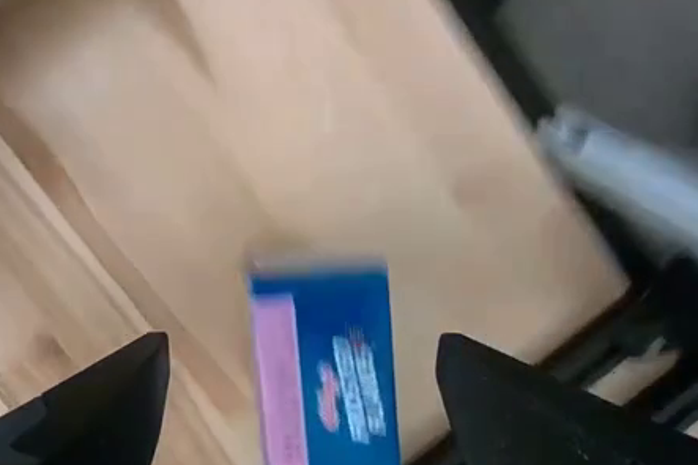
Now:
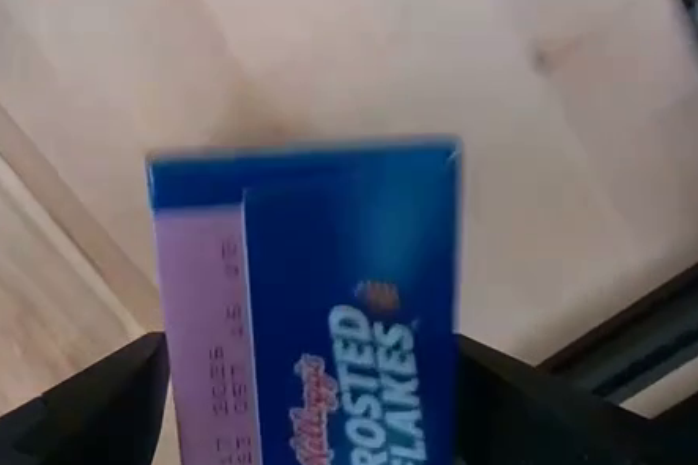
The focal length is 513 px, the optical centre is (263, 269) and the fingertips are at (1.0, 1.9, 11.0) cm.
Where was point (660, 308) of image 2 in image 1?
[561, 358]
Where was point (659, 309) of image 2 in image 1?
[561, 356]
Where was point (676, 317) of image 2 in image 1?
[573, 360]
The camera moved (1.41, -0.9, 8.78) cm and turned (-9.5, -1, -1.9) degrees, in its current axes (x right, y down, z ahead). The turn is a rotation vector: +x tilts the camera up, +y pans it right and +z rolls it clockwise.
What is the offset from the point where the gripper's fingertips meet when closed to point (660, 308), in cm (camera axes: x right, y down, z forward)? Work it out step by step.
Match in image 1: (561, 358)
Lens distortion: small
Without the rotation = (561, 358) rotated by (9.5, 1, 1.9) degrees = (566, 282)
Parallax in x = 566 - 660 = -94 px
Pixels from centre = 566 - 263 = 303 px
Depth = (focal length * move right - pixels from centre * move ahead) / parallax = (513 * 1.41 - 303 * 8.78) / (-94) = (723.33 - 2660.34) / (-94) = -1937.01 / (-94) = 20.6 cm
Right of the camera ~ 16.2 cm
Down from the camera ~ 1.6 cm
From the fingertips = (right, down, depth) - fingertips = (16.2, 1.6, 20.6) - (1.0, 1.9, 11.0) = (15.2, -0.3, 9.6) cm
Between the fingers? no
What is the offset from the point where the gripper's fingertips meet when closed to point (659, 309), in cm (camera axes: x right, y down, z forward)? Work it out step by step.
Match in image 1: (561, 356)
Lens distortion: small
Without the rotation = (561, 356) rotated by (9.5, 1, 1.9) degrees = (567, 280)
Parallax in x = 567 - 659 = -92 px
Pixels from centre = 567 - 263 = 304 px
Depth = (focal length * move right - pixels from centre * move ahead) / parallax = (513 * 1.41 - 304 * 8.78) / (-92) = (723.33 - 2669.12) / (-92) = -1945.79 / (-92) = 21.1 cm
Right of the camera ~ 16.5 cm
Down from the camera ~ 1.7 cm
From the fingertips = (right, down, depth) - fingertips = (16.5, 1.7, 21.1) - (1.0, 1.9, 11.0) = (15.5, -0.2, 10.1) cm
Between the fingers? no
